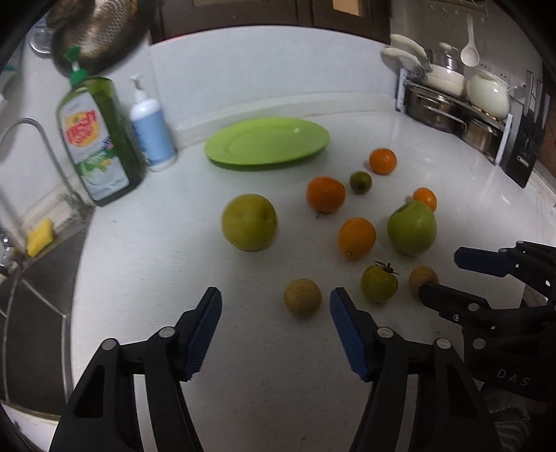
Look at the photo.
**Question:** Planning a pinch grasp: is the green apple located at (250, 215) narrower than the 8 centimeters finger gap? Return JSON.
**Answer:** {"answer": true}

**Question:** Is the green plate located at (265, 140) nearer to the camera than the green apple located at (250, 215), or the other way round? Return JSON.
**Answer:** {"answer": "green apple"}

